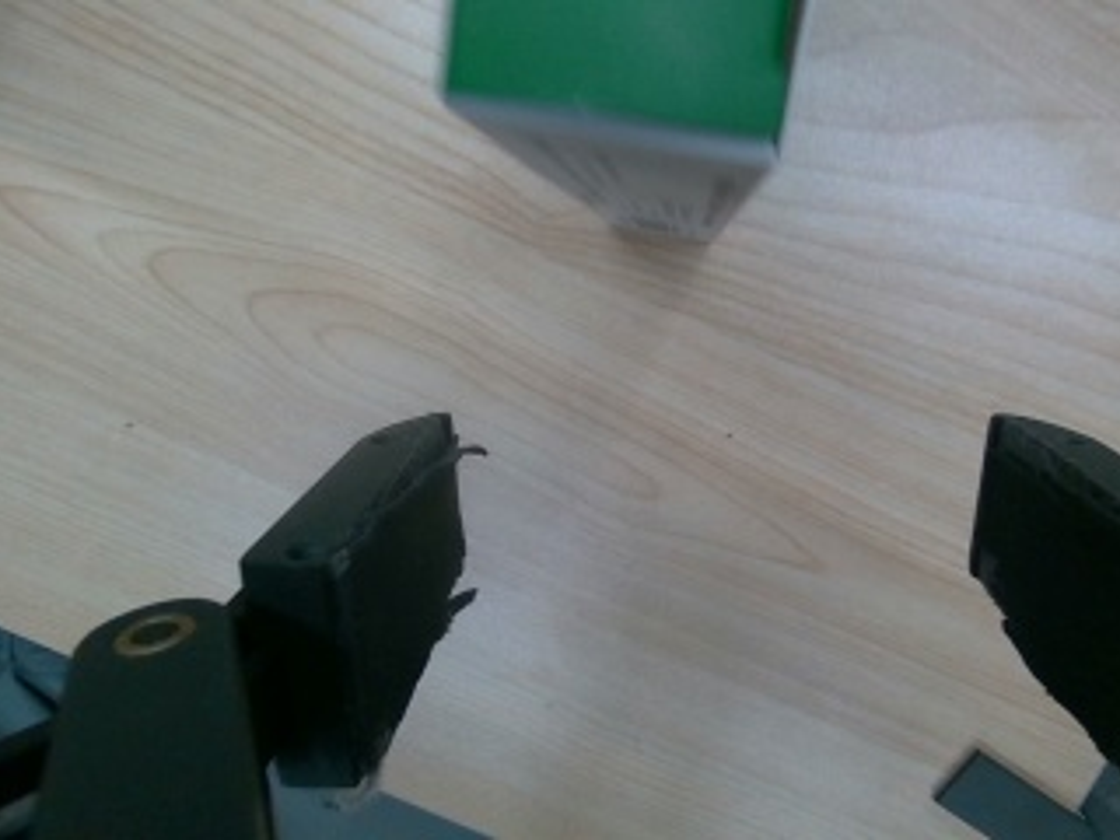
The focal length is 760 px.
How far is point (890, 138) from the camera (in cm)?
19.1
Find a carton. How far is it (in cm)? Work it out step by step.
Location: (628, 92)
Edges: (467, 120), (785, 120)
Size in the image = 785 - 467 = 318 px
Actual size ≈ 2.7 cm
Depth = focal length · actual size / size in the image = 760 · 2.7 / 318 = 6.5 cm
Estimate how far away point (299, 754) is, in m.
0.072
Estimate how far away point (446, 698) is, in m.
0.227
